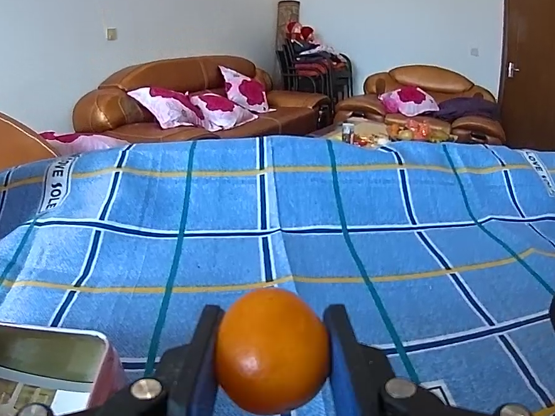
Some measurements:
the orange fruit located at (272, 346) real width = 31 millimetres
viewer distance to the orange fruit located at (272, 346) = 94 millimetres
